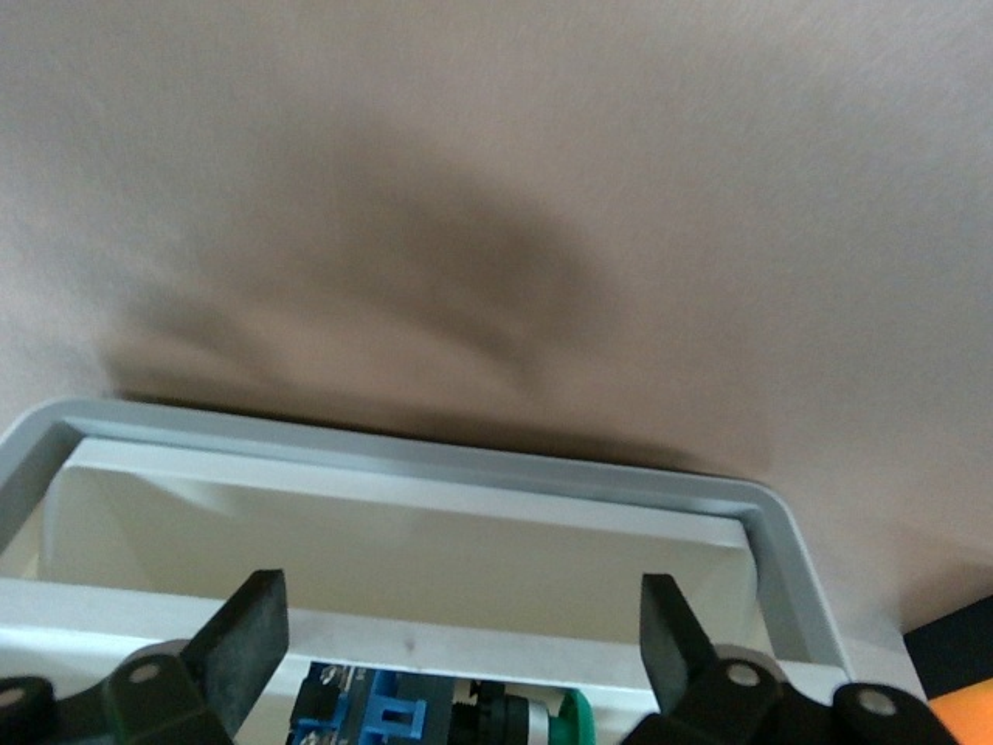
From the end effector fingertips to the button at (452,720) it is 32 mm.
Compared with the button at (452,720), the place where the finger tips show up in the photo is higher.
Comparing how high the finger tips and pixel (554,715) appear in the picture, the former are higher.
